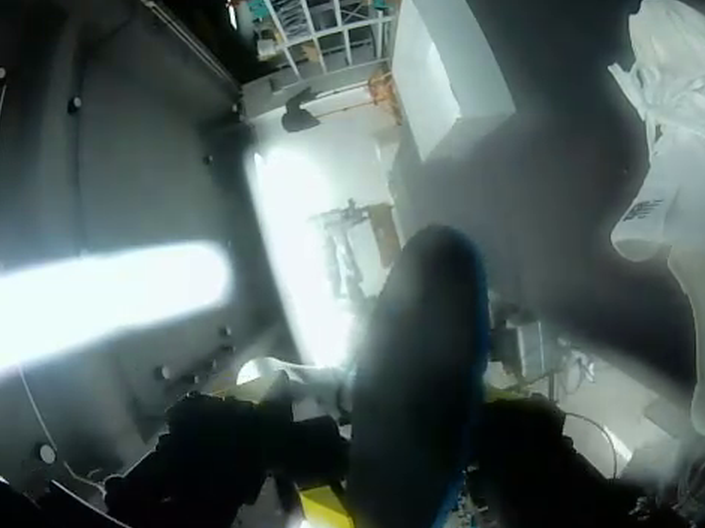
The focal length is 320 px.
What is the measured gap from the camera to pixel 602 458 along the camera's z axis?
1229mm

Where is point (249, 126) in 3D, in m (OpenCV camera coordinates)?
(-1.713, -2.238, 4.637)

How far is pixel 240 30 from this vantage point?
368.4 cm

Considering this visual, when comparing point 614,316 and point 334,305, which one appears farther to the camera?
point 334,305

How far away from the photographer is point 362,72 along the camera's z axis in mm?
4419

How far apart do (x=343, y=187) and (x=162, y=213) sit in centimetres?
256.1

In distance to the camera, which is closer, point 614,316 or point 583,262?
point 614,316

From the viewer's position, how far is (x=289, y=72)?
4530mm

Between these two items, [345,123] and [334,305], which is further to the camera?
[345,123]

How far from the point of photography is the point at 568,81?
0.854 ft

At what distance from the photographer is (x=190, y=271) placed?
3124 mm

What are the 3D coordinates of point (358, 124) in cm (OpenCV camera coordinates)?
(7.1, -211.8, 449.2)

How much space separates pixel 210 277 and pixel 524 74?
3.755 metres

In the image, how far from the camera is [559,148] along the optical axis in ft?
1.103

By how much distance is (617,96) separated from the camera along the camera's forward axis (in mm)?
194

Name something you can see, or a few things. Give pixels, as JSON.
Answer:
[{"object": "insole", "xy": [418, 394]}]

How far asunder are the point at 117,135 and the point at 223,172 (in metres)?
2.408

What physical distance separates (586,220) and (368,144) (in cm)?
451.1
